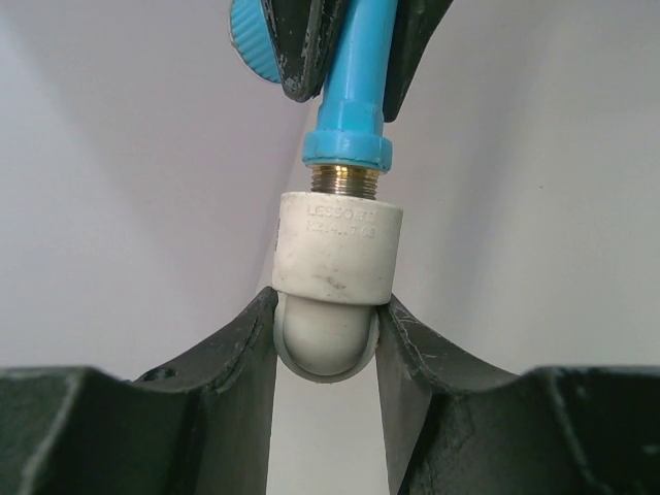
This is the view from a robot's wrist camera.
Given point (128, 155) and point (477, 317), return the one farther from the camera. -> My answer is point (128, 155).
Tell me the distance from the camera to point (423, 130). Measure in inches. -> The camera is 19.4 in from point (423, 130).
What depth does the camera see point (423, 245) at in inches? -> I'd estimate 17.1 in.
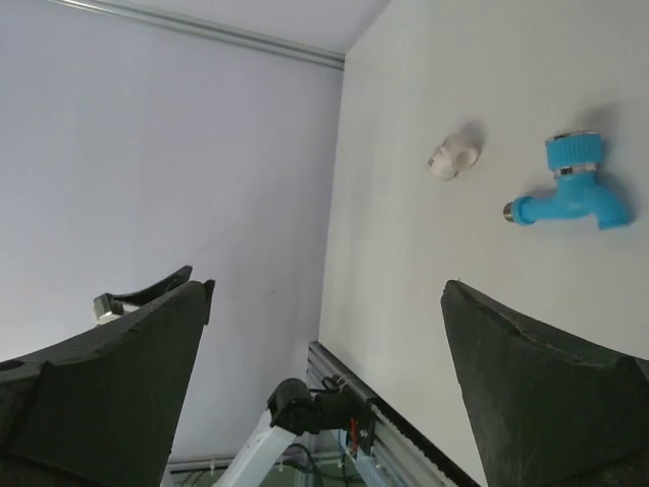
Given point (374, 96) and point (253, 47), return the one farther from the camera. -> My answer is point (253, 47).
Tell me the distance from the camera to point (583, 64). Measure in inches. -> The camera is 13.3 in from point (583, 64).
What depth does the camera see point (295, 324) at in inches? -> I'd estimate 39.9 in.
